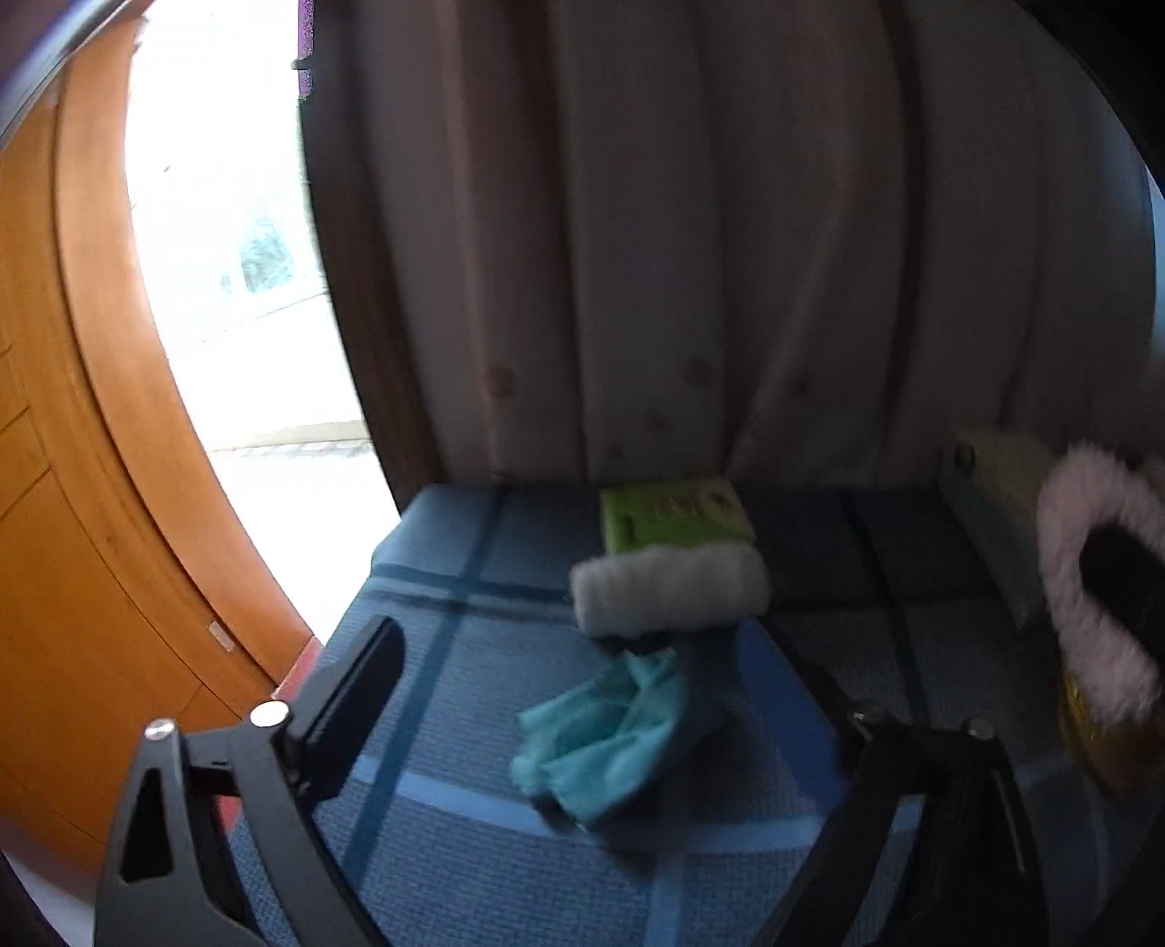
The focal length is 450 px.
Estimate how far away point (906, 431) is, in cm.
21.7
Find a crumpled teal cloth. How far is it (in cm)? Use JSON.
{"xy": [605, 736], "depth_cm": 14.0}
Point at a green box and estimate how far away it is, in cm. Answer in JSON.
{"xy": [674, 518], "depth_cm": 20.3}
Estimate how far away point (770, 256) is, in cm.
18.0
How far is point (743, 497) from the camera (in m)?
0.248
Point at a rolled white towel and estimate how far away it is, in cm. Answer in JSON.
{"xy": [667, 587], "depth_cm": 16.7}
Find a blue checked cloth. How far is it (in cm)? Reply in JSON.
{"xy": [452, 838], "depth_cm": 11.6}
